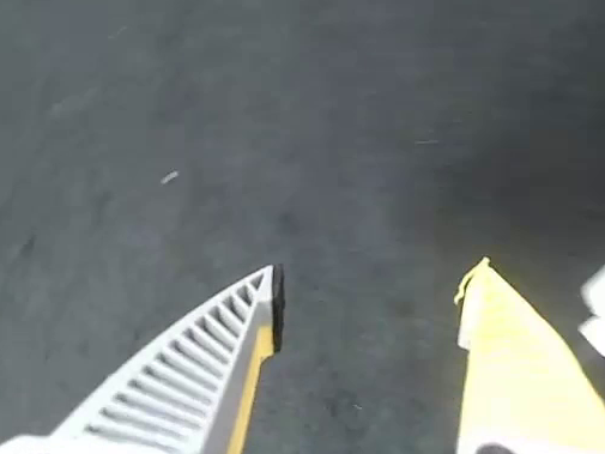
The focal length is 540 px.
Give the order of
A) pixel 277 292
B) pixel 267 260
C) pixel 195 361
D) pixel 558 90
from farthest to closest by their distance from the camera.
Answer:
pixel 267 260
pixel 558 90
pixel 277 292
pixel 195 361

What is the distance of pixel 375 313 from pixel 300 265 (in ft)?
0.10

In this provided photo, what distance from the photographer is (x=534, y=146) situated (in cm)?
17.8

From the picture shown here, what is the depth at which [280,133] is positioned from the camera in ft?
0.64

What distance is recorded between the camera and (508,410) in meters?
0.09

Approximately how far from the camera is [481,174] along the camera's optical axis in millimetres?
182

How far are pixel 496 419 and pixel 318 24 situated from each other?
0.480 ft

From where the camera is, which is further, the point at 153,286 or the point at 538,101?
the point at 153,286

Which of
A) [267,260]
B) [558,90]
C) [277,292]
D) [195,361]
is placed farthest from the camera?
[267,260]

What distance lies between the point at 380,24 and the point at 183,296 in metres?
0.12

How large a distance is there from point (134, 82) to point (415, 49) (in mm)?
104

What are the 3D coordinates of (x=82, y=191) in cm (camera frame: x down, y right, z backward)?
(-1.4, -8.5, -21.1)

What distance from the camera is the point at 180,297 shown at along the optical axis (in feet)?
0.68

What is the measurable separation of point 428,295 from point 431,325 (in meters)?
0.01

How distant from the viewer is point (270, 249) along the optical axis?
0.650 feet

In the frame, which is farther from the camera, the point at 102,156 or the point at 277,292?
the point at 102,156

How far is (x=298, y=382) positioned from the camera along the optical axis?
0.20 meters

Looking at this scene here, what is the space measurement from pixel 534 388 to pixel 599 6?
0.452ft

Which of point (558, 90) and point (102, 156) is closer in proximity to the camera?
point (558, 90)

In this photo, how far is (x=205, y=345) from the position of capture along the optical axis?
103 millimetres

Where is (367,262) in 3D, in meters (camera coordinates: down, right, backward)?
(0.013, 0.023, -0.192)

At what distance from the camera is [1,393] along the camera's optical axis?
0.23 m

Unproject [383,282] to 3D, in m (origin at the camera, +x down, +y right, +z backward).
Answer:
(0.019, 0.028, -0.191)
